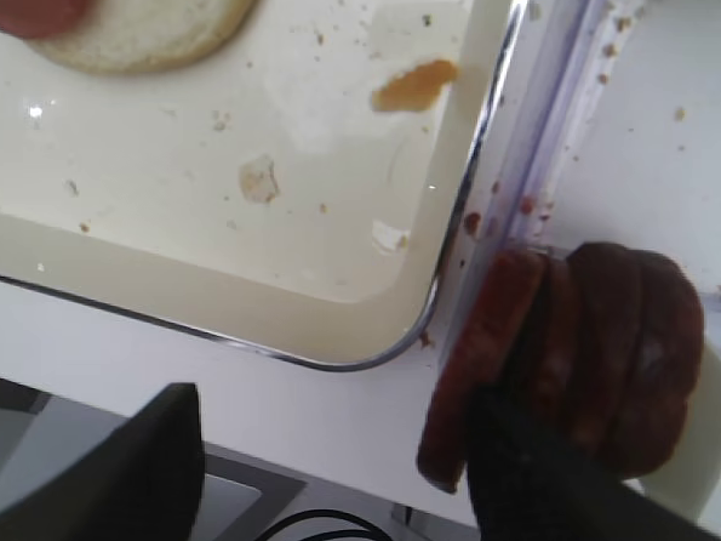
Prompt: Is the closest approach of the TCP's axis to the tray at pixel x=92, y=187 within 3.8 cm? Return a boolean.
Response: False

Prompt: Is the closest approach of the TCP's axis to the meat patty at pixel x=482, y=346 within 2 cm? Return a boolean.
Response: False

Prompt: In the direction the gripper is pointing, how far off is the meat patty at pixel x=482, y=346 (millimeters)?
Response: 8 mm.

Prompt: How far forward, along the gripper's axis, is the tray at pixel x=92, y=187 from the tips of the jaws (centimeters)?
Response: 9 cm.

